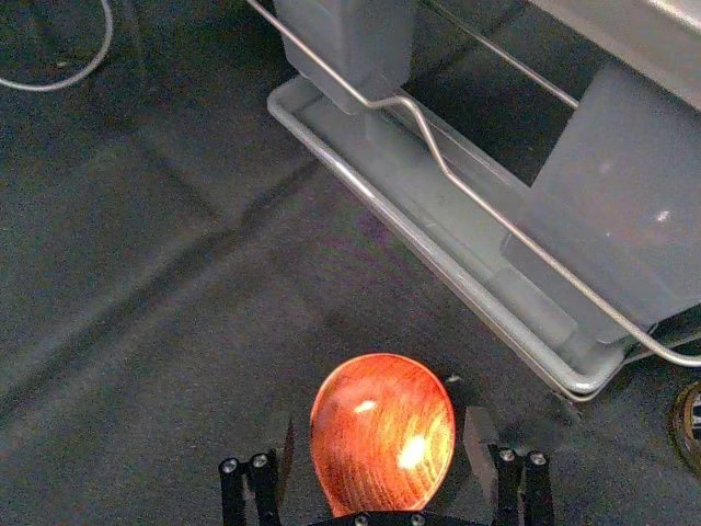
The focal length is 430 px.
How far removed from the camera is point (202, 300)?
235 mm

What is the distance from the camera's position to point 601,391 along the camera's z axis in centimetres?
20.5

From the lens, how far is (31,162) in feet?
0.899

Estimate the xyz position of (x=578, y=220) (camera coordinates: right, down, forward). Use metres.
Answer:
(0.074, -0.014, 0.138)

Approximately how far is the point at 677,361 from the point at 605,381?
0.068 metres

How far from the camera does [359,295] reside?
230 mm

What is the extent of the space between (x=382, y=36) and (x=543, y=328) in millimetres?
154

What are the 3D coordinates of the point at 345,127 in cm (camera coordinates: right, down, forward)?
(-0.3, -8.2, 26.0)

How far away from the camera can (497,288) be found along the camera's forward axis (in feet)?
0.714

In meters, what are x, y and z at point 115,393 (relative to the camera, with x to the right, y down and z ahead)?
(-0.120, 0.066, 0.219)

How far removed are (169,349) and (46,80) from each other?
0.221 metres

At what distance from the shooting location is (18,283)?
0.245 metres

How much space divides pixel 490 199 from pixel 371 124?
0.083 metres

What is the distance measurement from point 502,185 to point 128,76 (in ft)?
0.846

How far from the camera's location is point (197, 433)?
210 millimetres

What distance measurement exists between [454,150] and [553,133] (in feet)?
0.222

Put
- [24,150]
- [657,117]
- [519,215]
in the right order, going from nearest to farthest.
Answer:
[657,117], [519,215], [24,150]

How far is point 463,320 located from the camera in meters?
0.221

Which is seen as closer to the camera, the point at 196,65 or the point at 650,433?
the point at 650,433

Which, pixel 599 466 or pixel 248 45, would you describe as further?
pixel 248 45

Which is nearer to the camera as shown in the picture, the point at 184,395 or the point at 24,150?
the point at 184,395

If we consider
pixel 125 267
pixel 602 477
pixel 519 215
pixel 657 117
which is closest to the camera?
pixel 657 117

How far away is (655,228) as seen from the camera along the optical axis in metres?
0.116
